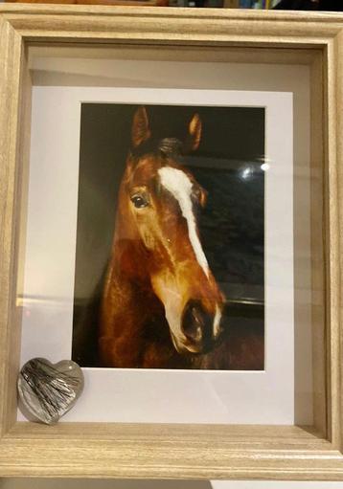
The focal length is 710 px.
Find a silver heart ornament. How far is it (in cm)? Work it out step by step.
Pixel: (49, 388)
Opposite edges: (23, 406), (80, 367)
Apparent size = √((80 - 23)² + (406 - 367)²) = 69 px
Real size ≈ 4.4 cm
Depth = focal length · real size / apparent size = 710 · 4.4 / 69 = 45.3 cm
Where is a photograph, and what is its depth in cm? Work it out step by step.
Pixel: (170, 238)
Opposite edges: (170, 368), (171, 106)
Apparent size = √((171 - 170)² + (368 - 106)²) = 262 px
Real size ≈ 17.3 cm
Depth = focal length · real size / apparent size = 710 · 17.3 / 262 = 46.9 cm
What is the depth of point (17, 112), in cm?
45.3
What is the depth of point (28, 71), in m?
0.467
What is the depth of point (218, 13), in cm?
45.4
